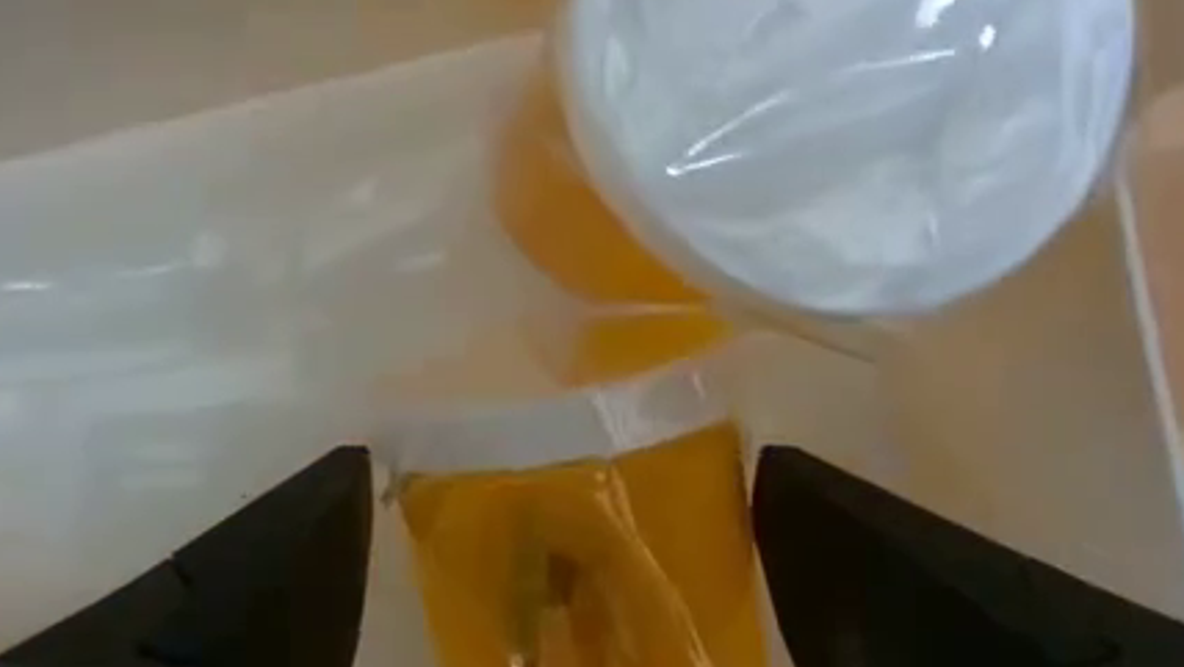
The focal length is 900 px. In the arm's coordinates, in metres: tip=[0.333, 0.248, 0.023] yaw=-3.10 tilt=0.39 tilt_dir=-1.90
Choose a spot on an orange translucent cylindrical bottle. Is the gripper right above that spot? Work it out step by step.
Orange translucent cylindrical bottle: pixel (601, 596)
Going straight down, the gripper lands at: (558, 497)
Error right in the picture: about 0.004 m
Error up in the picture: about -0.010 m
Picture right, in the arm's axes = (cos(yaw), sin(yaw)) = (cos(-3.10), sin(-3.10)) = (-0.999, -0.042)
Picture up, in the arm's axes = (-sin(yaw), cos(yaw)) = (0.042, -0.999)
Move = error right * picture right + error up * picture up = 0.004 * (-0.999, -0.042) + (-0.010) * (0.042, -0.999) = (-0.004, 0.010) m
Goal = tip + move = (0.333, 0.248) + (-0.004, 0.010) = (0.329, 0.258) m
Length of the move = sqrt((-0.004)^2 + 0.010^2) = 0.011 m
Lined up (within 0.02 m)? 0.011 < 0.02, so yes
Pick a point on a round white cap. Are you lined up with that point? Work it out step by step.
Round white cap: pixel (847, 62)
Going straight down, the gripper lands at: (558, 497)
Error right in the picture: about 0.018 m
Error up in the picture: about 0.043 m
Picture right, in the arm's axes = (cos(yaw), sin(yaw)) = (cos(-3.10), sin(-3.10)) = (-0.999, -0.042)
Picture up, in the arm's axes = (-sin(yaw), cos(yaw)) = (0.042, -0.999)
Move = error right * picture right + error up * picture up = 0.018 * (-0.999, -0.042) + 0.043 * (0.042, -0.999) = (-0.016, -0.044) m
Goal = tip + move = (0.333, 0.248) + (-0.016, -0.044) = (0.317, 0.204) m
Length of the move = sqrt((-0.016)^2 + (-0.044)^2) = 0.047 m
Lined up (within 0.02 m)? 0.047 >= 0.02, so no
